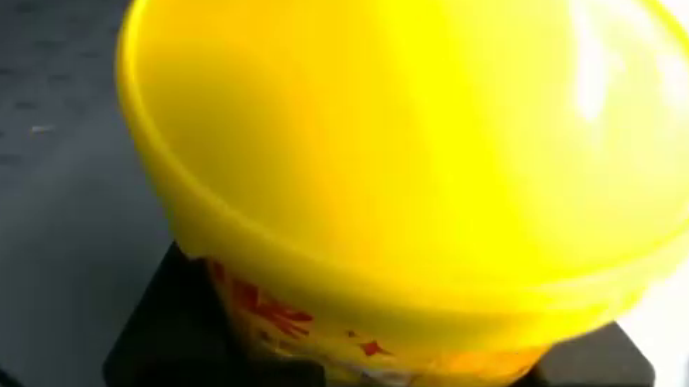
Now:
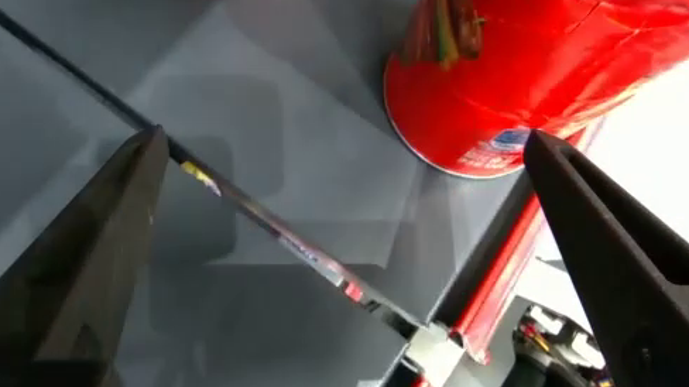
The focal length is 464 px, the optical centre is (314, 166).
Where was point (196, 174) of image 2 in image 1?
out of view
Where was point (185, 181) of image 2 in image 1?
out of view
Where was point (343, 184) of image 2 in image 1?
out of view
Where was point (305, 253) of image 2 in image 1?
out of view
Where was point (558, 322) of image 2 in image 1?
out of view
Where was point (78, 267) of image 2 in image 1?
on the gripper
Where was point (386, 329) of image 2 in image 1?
out of view
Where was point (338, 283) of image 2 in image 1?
out of view
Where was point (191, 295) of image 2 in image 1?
out of view
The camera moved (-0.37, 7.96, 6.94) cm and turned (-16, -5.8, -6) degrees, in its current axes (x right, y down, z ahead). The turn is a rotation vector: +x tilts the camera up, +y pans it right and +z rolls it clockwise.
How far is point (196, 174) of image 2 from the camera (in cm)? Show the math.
Same point in image 1: out of view, so can't triangulate
Depth by eye ≈ 16.1 cm
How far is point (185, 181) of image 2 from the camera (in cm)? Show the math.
Same point in image 1: out of view, so can't triangulate
Depth by eye ≈ 16.0 cm
